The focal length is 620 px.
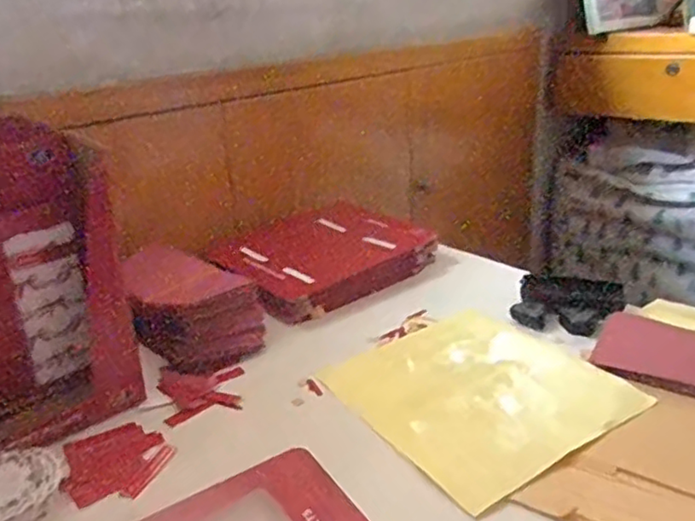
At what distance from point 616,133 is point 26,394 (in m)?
1.29

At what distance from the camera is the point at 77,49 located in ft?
2.40

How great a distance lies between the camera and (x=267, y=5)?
86.4 centimetres

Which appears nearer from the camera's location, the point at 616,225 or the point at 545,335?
the point at 545,335

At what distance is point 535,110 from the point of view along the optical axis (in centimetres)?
142.8

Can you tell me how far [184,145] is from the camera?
2.601 ft

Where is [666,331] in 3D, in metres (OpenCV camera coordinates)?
(0.320, 0.071, 0.642)

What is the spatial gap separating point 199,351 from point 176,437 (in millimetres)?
128

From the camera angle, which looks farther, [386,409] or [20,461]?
[386,409]

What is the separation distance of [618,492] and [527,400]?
0.384ft

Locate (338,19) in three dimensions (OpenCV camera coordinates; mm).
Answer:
(-14, -375, 966)

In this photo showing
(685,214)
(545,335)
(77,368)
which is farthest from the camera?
(685,214)

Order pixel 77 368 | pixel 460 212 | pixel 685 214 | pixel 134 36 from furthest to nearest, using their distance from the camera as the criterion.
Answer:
1. pixel 460 212
2. pixel 685 214
3. pixel 134 36
4. pixel 77 368

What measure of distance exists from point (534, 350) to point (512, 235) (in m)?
0.95

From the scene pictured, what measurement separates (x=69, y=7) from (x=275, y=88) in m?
0.30

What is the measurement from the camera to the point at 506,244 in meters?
1.55

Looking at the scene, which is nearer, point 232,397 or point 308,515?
point 308,515

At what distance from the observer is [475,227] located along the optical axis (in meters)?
1.55

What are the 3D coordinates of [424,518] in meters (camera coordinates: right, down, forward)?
(0.054, 0.184, 0.447)

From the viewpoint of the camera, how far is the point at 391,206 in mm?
1071

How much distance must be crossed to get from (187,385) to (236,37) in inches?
19.59

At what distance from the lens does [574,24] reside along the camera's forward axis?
1350mm

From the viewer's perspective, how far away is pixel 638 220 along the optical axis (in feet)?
4.59
